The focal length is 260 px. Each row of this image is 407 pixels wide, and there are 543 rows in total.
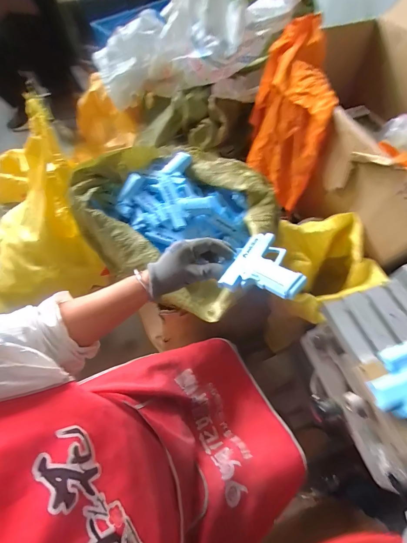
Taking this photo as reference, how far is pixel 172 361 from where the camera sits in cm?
60.4

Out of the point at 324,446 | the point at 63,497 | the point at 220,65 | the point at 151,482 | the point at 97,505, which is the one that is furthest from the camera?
the point at 324,446

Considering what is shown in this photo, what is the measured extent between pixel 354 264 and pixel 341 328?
0.428m

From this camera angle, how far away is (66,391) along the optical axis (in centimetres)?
28.4

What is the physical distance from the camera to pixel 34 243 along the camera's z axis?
74.1 centimetres

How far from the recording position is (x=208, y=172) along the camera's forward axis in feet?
2.170

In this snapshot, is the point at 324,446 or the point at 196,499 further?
the point at 324,446

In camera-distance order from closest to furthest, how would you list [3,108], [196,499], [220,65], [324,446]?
[196,499] → [220,65] → [324,446] → [3,108]

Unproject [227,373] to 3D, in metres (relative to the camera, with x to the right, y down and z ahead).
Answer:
(0.061, 0.261, 0.674)

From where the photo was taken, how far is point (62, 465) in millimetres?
210

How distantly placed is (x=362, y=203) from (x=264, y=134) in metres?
0.403

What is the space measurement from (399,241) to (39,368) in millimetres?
750

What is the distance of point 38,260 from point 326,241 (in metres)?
0.838

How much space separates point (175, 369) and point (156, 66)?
1.141m

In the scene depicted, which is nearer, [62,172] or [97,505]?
[97,505]

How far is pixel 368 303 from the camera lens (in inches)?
13.91

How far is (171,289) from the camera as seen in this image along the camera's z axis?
0.408 metres

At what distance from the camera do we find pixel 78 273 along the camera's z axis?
79.2 cm

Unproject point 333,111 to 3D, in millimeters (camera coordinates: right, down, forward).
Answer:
(322, -396, 648)

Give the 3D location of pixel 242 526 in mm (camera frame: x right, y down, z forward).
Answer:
(67, 434, 446)

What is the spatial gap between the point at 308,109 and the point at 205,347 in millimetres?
687

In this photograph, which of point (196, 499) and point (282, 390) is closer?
point (196, 499)

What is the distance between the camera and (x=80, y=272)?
78.8 cm
